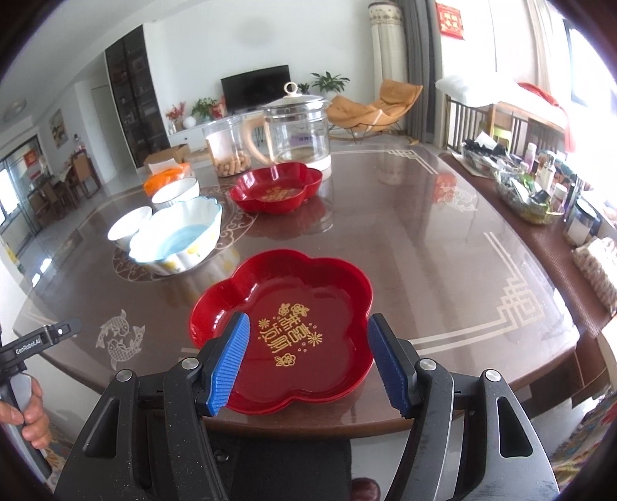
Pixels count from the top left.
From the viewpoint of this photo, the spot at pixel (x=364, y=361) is 18 centimeters away.
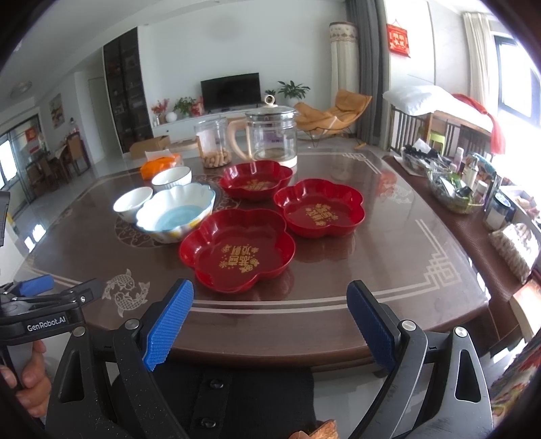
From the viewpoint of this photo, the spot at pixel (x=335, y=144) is 226 centimeters away.
